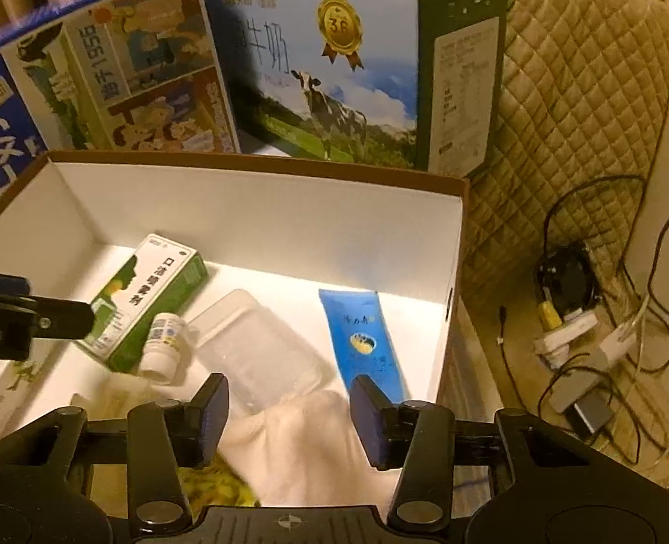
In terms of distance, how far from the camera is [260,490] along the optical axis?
216 mm

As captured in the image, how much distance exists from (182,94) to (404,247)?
0.26 metres

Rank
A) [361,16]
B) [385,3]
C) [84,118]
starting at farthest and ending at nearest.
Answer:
[84,118] > [361,16] > [385,3]

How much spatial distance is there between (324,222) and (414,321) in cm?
9.7

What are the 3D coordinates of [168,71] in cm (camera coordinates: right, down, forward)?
(-14.9, -18.6, 36.0)

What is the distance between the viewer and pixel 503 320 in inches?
26.62

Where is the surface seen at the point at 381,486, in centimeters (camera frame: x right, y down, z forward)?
(2.8, 12.0, 22.9)

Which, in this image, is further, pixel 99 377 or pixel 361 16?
pixel 99 377

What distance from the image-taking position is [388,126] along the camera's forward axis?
0.33 m

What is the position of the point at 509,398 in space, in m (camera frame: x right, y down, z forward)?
(0.259, 0.182, 0.600)

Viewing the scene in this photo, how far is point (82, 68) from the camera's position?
312 millimetres

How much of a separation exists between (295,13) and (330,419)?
301 mm

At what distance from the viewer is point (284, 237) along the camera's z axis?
0.32m

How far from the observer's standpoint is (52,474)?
0.185 feet

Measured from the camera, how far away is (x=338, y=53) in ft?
1.02

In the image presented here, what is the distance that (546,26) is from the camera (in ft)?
1.39

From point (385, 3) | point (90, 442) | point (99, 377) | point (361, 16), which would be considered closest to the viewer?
point (90, 442)

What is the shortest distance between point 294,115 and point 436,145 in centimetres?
15.1

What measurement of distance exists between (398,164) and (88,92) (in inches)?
11.00

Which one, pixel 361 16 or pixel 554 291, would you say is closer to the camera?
pixel 361 16

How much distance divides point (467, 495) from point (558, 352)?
1.503ft

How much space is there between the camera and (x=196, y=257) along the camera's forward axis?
342 mm

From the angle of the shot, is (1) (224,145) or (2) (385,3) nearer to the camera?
(2) (385,3)
